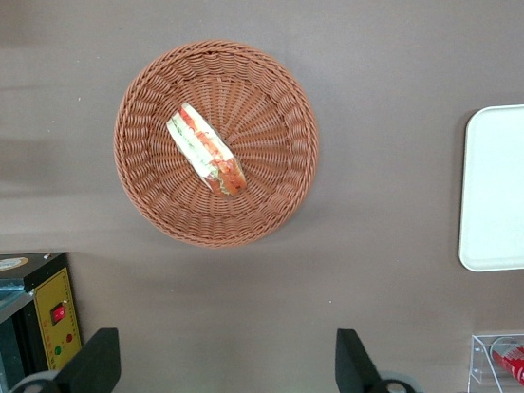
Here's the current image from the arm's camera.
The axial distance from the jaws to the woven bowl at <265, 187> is 42.7 cm.
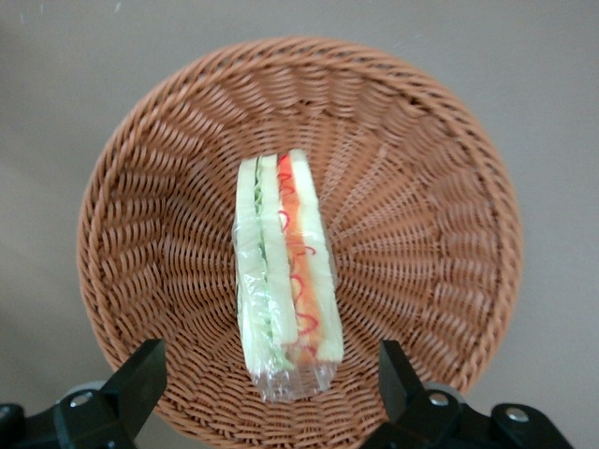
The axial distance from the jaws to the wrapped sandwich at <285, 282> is 2.8 cm.
